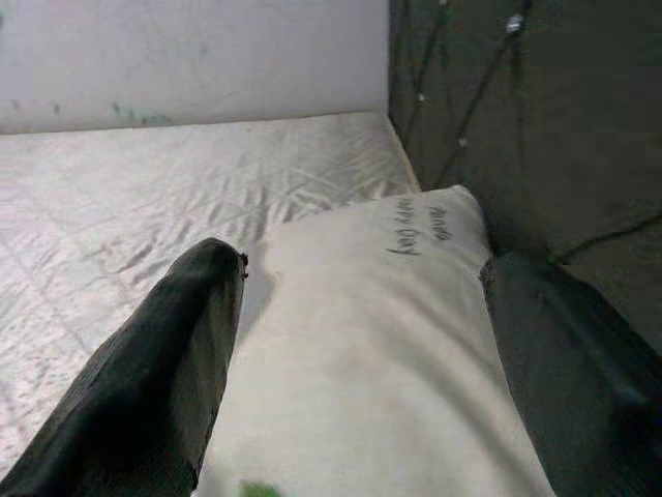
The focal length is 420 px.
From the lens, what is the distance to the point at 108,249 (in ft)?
2.585

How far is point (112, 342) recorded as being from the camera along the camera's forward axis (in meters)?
0.065

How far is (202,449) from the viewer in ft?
0.256

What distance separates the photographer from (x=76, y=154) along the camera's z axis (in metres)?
1.173

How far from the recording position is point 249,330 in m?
0.428

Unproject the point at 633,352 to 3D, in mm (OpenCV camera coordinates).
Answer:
(45, 16, 63)

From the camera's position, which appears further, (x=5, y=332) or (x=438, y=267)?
(x=5, y=332)

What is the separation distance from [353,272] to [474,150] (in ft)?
0.902

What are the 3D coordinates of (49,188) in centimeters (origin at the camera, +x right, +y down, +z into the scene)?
(-68.1, -13.0, 100.6)

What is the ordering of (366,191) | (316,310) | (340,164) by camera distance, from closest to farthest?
1. (316,310)
2. (366,191)
3. (340,164)

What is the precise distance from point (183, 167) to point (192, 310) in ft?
3.491

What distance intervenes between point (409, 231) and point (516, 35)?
22.8 centimetres

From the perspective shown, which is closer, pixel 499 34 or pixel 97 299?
pixel 499 34

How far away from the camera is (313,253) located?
481 millimetres

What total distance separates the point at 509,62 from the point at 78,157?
44.57 inches

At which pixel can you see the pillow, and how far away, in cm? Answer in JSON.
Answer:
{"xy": [383, 342], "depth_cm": 34.2}

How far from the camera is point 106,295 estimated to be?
2.229ft

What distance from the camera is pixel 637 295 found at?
28.4 centimetres
